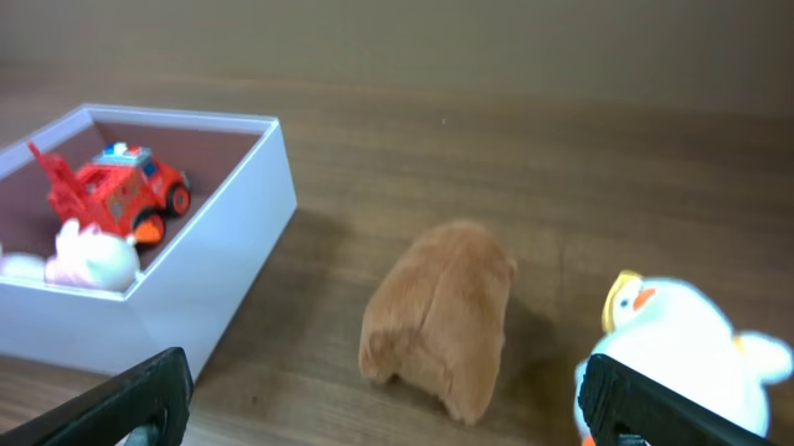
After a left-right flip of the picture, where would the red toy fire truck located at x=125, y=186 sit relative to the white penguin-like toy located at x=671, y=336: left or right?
Right
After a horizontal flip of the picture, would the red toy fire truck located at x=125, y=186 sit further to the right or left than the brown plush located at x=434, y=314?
Right
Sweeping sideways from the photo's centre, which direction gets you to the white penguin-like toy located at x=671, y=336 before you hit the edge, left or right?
Right
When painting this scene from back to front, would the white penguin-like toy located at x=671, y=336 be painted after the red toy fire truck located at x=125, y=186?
Yes
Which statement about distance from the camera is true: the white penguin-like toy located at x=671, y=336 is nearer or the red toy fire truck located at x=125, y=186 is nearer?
The white penguin-like toy is nearer
